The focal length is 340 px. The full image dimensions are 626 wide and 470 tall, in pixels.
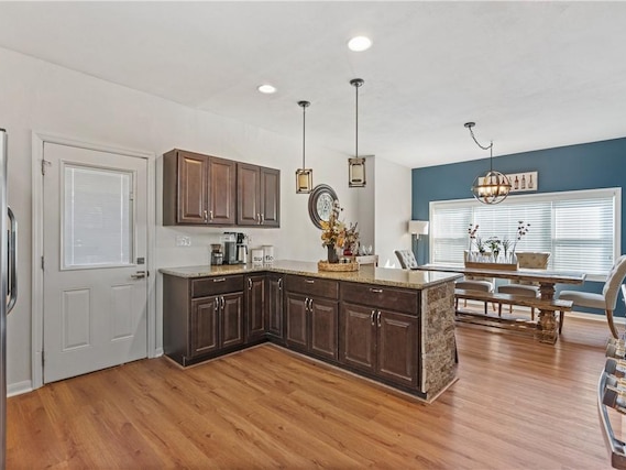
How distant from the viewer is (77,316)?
10.2ft

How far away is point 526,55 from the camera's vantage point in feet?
8.79

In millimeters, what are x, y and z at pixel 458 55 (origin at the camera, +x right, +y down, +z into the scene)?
(1188, -1464, 2717)

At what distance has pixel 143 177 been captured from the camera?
139 inches

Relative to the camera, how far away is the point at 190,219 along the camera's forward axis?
3.55m

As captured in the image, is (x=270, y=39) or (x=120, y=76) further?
(x=120, y=76)

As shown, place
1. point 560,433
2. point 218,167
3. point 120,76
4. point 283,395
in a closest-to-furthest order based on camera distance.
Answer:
point 560,433
point 283,395
point 120,76
point 218,167

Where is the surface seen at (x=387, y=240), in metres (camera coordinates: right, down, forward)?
(1.47, 0.11, 6.55)

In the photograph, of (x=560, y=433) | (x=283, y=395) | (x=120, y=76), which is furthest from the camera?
(x=120, y=76)

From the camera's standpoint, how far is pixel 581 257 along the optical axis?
5.33 m

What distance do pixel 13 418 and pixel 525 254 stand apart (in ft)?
20.6

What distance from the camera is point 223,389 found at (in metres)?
2.84

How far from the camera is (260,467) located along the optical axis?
1888mm

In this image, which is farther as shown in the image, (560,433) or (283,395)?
(283,395)

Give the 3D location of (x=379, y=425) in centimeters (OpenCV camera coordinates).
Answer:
(45, 129, 227)

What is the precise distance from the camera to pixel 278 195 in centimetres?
446

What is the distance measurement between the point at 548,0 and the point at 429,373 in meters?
2.65

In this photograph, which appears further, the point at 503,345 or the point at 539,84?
the point at 503,345

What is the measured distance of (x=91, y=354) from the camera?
3.19 meters

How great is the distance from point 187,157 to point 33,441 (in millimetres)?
2537

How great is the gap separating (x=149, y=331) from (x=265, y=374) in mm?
1385

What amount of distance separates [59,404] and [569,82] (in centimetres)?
516

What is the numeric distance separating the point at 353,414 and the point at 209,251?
8.27 feet
